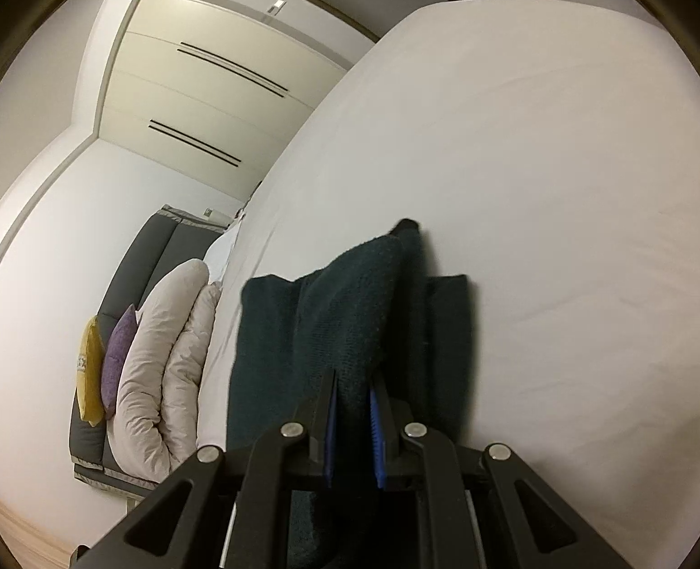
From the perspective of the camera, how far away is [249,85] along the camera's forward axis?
159.2 cm

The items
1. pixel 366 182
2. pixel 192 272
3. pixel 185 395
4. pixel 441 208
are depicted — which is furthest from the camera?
pixel 192 272

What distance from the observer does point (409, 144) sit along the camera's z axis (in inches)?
11.13

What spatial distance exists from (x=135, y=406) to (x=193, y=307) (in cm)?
47.6

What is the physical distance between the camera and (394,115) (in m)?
0.353

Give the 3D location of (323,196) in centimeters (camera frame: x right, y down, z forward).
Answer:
(-4.5, -14.7, 44.7)

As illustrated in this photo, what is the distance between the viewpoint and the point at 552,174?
12.7cm

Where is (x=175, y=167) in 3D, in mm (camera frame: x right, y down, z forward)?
(-1615, -1121, 2059)

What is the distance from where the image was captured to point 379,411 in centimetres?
8.7

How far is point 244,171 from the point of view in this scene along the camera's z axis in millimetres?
2222

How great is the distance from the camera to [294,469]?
6.3 centimetres

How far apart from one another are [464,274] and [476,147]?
0.117m

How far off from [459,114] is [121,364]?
43.89 inches

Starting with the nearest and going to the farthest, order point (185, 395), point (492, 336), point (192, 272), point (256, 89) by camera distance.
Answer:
1. point (492, 336)
2. point (185, 395)
3. point (192, 272)
4. point (256, 89)

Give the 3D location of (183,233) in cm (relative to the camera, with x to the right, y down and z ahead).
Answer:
(-124.0, -40.1, 178.9)

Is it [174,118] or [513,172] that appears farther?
[174,118]

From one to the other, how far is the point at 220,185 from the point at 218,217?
40.8cm

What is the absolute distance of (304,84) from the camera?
5.384 ft

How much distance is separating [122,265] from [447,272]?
2012 mm

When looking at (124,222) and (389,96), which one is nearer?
(389,96)

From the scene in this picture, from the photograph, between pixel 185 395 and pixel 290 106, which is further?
pixel 290 106

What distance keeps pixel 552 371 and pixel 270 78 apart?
2254mm

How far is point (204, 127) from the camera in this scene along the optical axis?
5.937 ft
